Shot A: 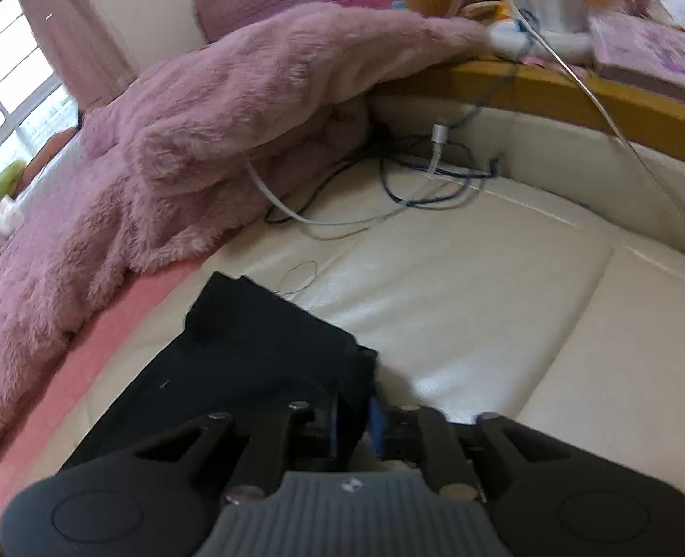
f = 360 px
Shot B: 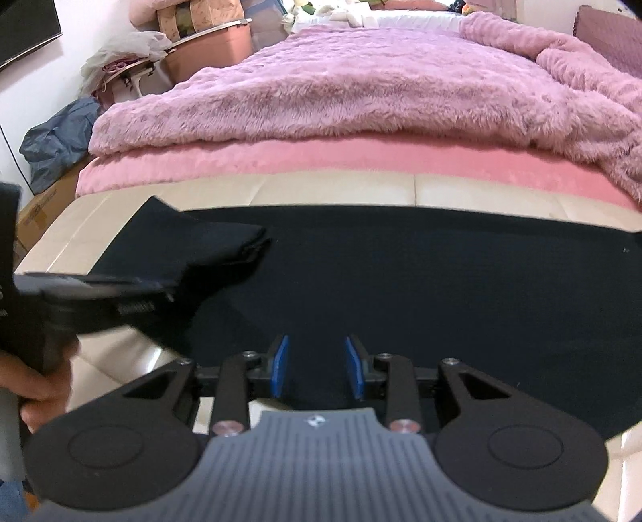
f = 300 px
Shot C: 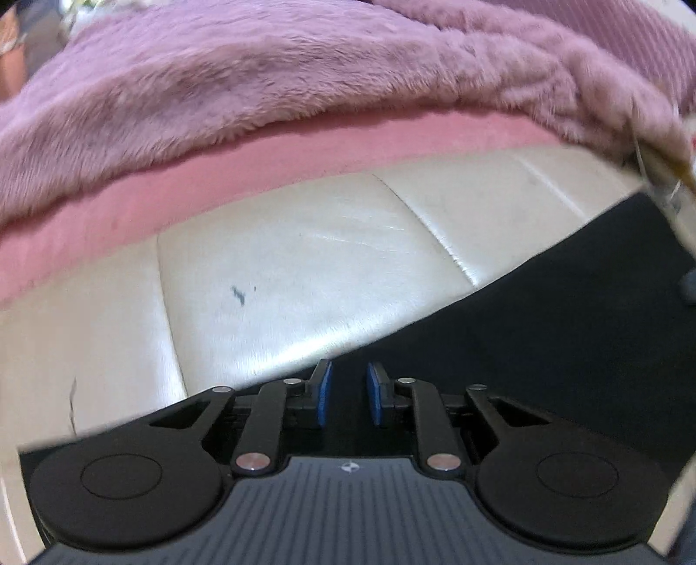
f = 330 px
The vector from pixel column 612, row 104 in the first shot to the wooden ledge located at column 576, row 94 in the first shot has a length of 30 millimeters.
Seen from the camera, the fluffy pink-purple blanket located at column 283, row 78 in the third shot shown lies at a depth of 270 millimeters.
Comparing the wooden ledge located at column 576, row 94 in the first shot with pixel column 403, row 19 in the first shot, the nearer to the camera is the wooden ledge located at column 576, row 94 in the first shot.
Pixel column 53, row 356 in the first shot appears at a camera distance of 352 millimeters.
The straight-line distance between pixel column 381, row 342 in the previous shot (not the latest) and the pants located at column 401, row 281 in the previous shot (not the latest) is 58 millimeters.
